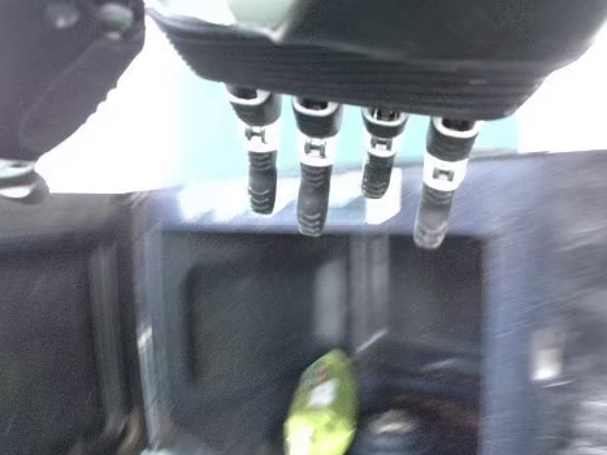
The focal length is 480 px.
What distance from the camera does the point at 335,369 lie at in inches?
18.22

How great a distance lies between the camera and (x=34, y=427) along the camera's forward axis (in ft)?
1.000

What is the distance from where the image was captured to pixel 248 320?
483 millimetres

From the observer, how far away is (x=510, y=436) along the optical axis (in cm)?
18.8

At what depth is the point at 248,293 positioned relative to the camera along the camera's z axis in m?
0.484

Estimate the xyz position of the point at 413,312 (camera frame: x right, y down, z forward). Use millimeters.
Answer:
(139, 109, 589)

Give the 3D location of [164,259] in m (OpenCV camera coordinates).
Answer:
(-0.122, 0.029, 0.409)

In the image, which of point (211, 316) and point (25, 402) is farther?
point (211, 316)

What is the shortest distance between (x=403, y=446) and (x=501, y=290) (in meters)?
0.261

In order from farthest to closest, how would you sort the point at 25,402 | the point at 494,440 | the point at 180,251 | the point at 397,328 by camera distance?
the point at 397,328, the point at 180,251, the point at 25,402, the point at 494,440

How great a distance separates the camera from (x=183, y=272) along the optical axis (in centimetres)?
42.3

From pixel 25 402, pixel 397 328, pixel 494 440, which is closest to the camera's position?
pixel 494 440

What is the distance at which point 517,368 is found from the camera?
0.179 metres

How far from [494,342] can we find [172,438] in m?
0.327

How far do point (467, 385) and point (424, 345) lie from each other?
9.2 cm

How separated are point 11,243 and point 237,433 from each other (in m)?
0.249

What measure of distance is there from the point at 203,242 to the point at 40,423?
214mm

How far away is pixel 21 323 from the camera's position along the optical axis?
305 mm

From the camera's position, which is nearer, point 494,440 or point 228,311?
point 494,440

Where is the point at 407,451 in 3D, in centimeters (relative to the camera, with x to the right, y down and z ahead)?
(8.5, 19.3, 37.4)

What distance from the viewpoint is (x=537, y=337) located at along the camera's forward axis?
0.170 metres

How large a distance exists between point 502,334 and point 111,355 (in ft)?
1.031
